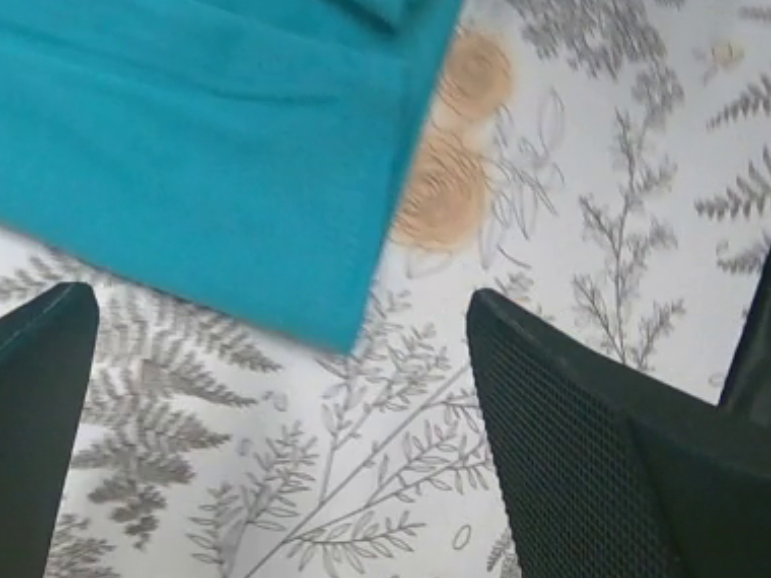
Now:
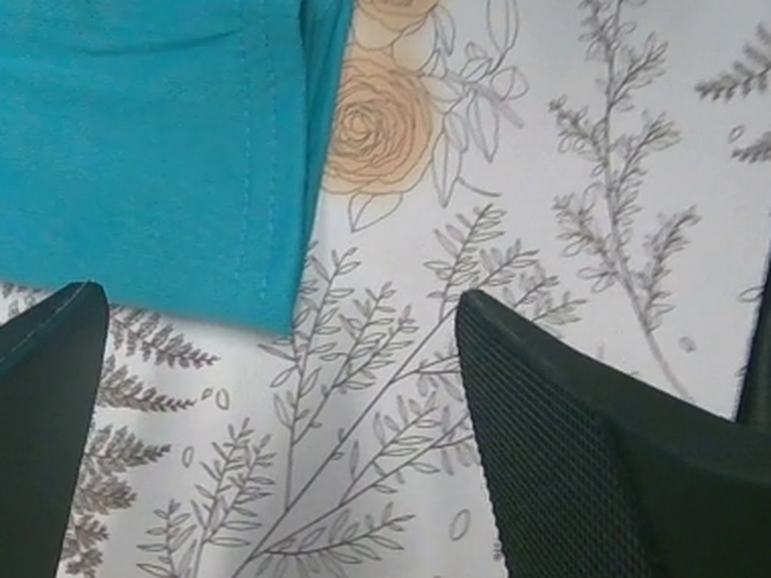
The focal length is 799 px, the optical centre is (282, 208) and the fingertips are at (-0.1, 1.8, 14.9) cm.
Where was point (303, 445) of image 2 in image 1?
[342, 451]
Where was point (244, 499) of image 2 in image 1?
[286, 490]
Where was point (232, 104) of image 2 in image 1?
[330, 156]
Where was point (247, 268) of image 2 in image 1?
[322, 293]
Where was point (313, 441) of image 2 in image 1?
[351, 448]
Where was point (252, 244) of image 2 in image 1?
[331, 274]
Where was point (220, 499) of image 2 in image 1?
[266, 487]
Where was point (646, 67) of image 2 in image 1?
[658, 182]
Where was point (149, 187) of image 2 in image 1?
[250, 213]
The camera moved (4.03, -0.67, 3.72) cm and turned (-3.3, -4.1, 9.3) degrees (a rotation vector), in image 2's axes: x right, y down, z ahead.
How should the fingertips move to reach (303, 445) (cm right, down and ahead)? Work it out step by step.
Match in image 1: (342, 451)
Lens distortion: small
Without the rotation = (342, 451) rotated by (3.3, 4.1, -9.3) degrees = (433, 386)
Parallax in x = 433 - 303 = 130 px
Pixels from centre = 433 - 282 = 151 px
Depth = (focal length * move right - pixels from centre * move ahead) / parallax = (799 * 4.03 - 151 * 3.72) / 130 = (3219.97 - 561.72) / 130 = 2658.25 / 130 = 20.4 cm
Right of the camera = (x - centre x) * depth / focal length = (303 - 282) * 20.4 / 799 = 0.5 cm
Down from the camera = (y - centre y) * depth / focal length = (445 - 208) * 20.4 / 799 = 6.1 cm
From the fingertips = (right, down, depth) - fingertips = (0.5, 6.1, 20.4) - (-0.1, 1.8, 14.9) = (0.6, 4.3, 5.5) cm
Would closing now pinch that exact spot? no
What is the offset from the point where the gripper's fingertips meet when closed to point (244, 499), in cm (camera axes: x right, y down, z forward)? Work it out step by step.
Match in image 1: (286, 490)
Lens distortion: small
Without the rotation = (286, 490) rotated by (3.3, 4.1, -9.3) degrees = (384, 432)
Parallax in x = 384 - 244 = 140 px
Pixels from centre = 384 - 282 = 102 px
Depth = (focal length * move right - pixels from centre * move ahead) / parallax = (799 * 4.03 - 102 * 3.72) / 140 = (3219.97 - 379.44) / 140 = 2840.53 / 140 = 20.3 cm
Right of the camera = (x - centre x) * depth / focal length = (244 - 282) * 20.3 / 799 = -1.0 cm
Down from the camera = (y - centre y) * depth / focal length = (499 - 208) * 20.3 / 799 = 7.4 cm
From the fingertips = (right, down, depth) - fingertips = (-1.0, 7.4, 20.3) - (-0.1, 1.8, 14.9) = (-0.9, 5.6, 5.4) cm
Would closing now pinch that exact spot? no
